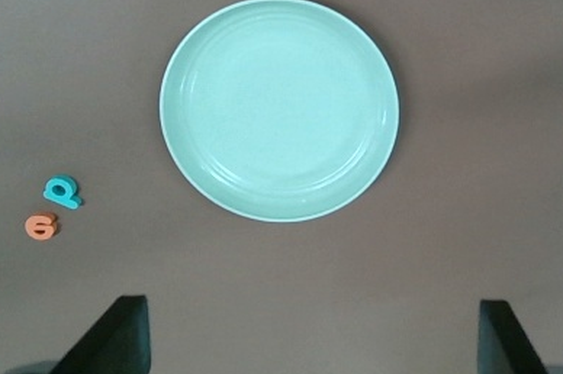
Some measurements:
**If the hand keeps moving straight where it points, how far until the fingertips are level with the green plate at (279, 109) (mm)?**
329mm

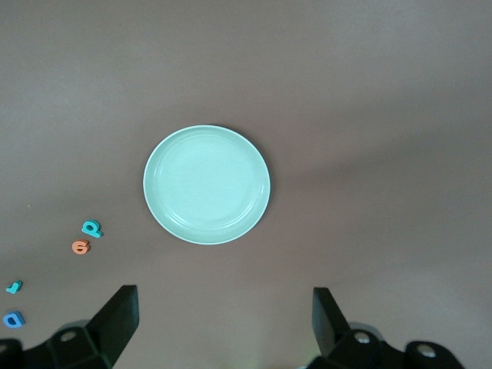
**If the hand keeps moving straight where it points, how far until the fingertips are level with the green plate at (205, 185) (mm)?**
328mm

